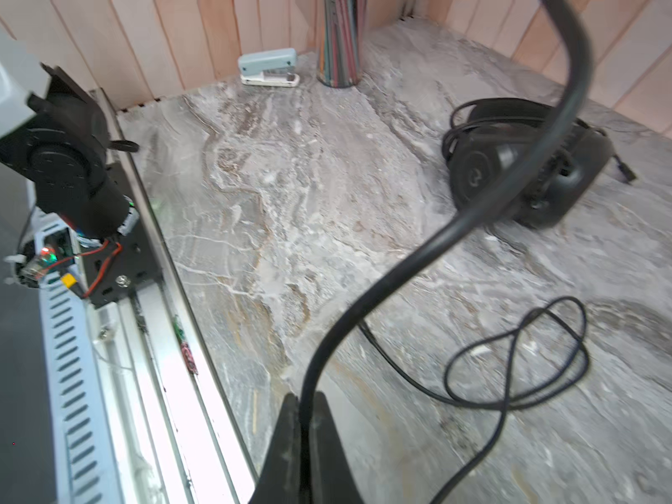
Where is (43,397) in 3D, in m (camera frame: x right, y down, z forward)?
(-0.258, 0.121, 0.221)

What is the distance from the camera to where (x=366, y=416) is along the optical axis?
0.808 feet

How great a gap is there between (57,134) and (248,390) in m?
0.24

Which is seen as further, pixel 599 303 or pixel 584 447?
pixel 599 303

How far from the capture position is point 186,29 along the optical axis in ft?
1.59

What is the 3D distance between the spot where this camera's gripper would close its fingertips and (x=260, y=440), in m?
0.17

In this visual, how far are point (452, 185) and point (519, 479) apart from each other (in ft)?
0.90

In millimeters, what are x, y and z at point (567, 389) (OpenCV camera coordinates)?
(202, 113, 279)

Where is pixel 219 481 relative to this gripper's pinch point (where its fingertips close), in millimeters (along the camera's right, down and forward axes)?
(-78, 118, 117)

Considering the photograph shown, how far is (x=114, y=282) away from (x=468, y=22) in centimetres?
83.1

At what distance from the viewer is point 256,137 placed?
1.383 feet

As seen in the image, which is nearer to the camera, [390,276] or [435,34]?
[390,276]

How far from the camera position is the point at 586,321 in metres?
0.32

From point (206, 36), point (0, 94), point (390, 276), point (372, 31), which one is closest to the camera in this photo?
point (390, 276)

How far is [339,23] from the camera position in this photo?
17.06 inches

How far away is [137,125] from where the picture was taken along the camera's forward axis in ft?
1.36

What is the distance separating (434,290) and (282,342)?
0.550ft

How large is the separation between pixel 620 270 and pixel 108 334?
544 mm

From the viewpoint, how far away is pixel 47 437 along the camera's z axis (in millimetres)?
208

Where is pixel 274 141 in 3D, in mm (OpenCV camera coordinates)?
(-95, -158, 418)

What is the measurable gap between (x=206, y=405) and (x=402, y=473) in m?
0.17

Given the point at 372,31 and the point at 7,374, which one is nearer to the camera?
the point at 7,374

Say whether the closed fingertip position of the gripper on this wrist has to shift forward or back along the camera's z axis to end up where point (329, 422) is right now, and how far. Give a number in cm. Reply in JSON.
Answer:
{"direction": "back", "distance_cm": 1.7}

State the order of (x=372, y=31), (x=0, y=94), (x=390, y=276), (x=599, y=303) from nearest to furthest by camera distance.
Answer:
(x=390, y=276) < (x=0, y=94) < (x=599, y=303) < (x=372, y=31)

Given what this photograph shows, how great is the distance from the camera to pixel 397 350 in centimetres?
27.8

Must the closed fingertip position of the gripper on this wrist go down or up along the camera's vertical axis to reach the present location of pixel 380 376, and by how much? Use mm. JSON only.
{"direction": "down", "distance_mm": 57}

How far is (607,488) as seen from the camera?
24.5cm
